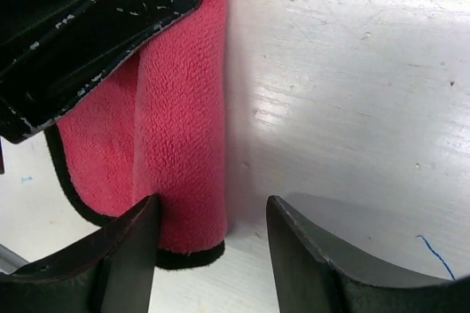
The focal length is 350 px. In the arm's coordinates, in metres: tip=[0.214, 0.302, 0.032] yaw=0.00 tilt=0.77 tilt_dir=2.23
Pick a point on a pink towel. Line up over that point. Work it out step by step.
Pink towel: at (144, 135)
Where the gripper would land: (213, 204)
Error right in the image ≈ -0.024 m
Error up in the image ≈ 0.030 m
Image right, in the arm's axes = (cos(yaw), sin(yaw)) = (cos(0.00), sin(0.00)) = (1.000, 0.000)
Image up, in the arm's axes = (-sin(yaw), cos(yaw)) = (0.000, 1.000)
Move = error right × image right + error up × image up = -0.024 × (1.000, 0.000) + 0.030 × (0.000, 1.000) = (-0.024, 0.030) m
New position = tip + move = (0.214, 0.302) + (-0.024, 0.030) = (0.190, 0.332) m
Distance to move = √((-0.024)² + 0.030²) = 0.038 m
Lined up already (within 0.02 m)? 0.038 ≥ 0.02, so no
